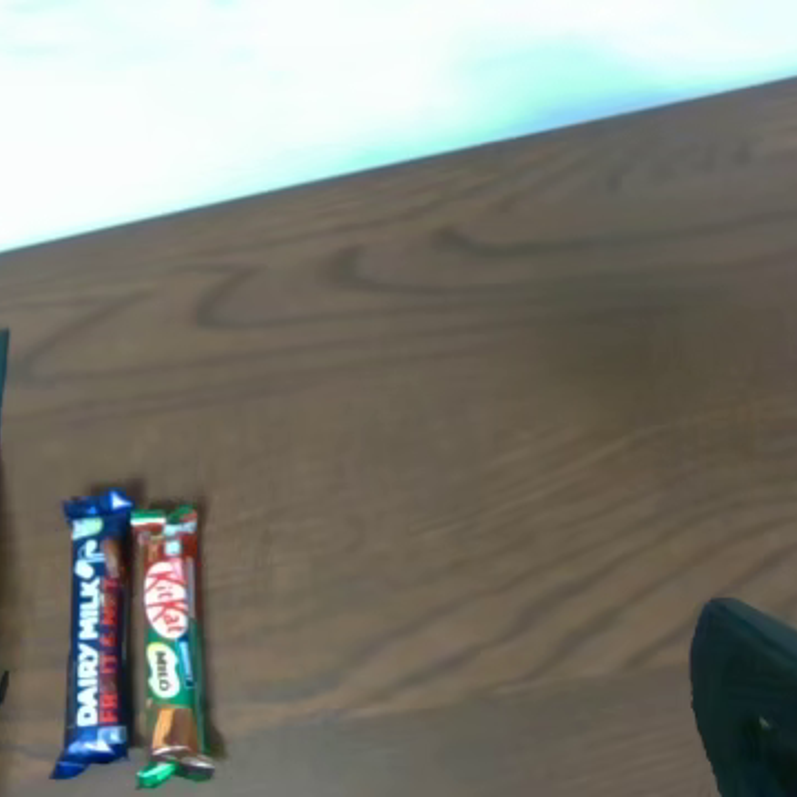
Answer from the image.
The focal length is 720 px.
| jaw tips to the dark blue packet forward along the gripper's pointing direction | 27.1cm. |
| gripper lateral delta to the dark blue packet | Left 13.4cm. |
